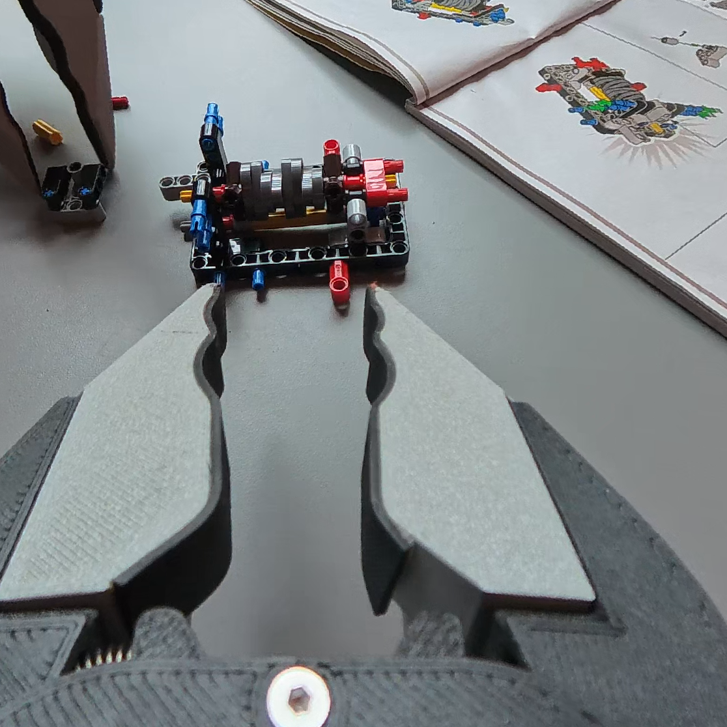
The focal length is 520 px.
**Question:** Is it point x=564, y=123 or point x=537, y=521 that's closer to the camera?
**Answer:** point x=537, y=521

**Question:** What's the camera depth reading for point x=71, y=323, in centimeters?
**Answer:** approx. 19.7 centimeters

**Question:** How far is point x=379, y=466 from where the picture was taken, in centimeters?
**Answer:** approx. 8.3 centimeters

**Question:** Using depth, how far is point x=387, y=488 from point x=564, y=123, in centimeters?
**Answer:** approx. 23.5 centimeters

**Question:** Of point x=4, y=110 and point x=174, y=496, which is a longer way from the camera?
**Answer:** point x=4, y=110

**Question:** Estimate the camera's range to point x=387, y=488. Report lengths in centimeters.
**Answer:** approx. 7.8 centimeters

